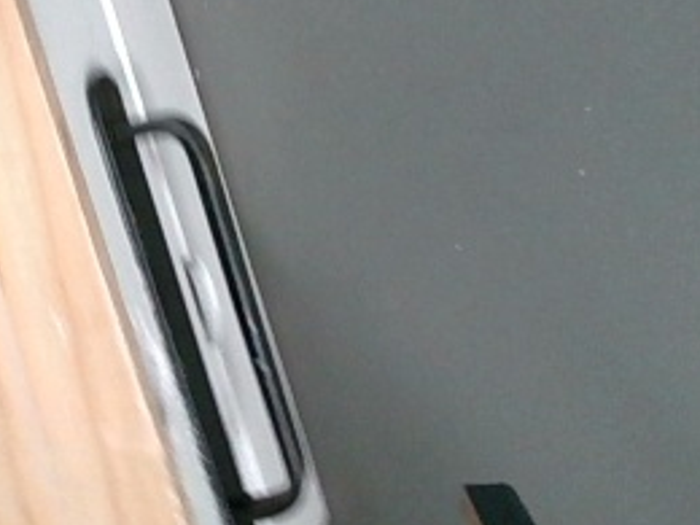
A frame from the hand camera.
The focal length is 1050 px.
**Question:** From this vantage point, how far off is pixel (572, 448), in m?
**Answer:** 0.58 meters

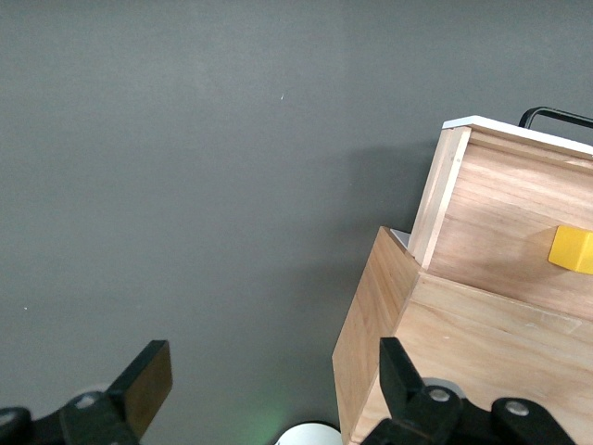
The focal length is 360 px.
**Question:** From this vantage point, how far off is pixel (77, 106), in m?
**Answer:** 0.55 meters

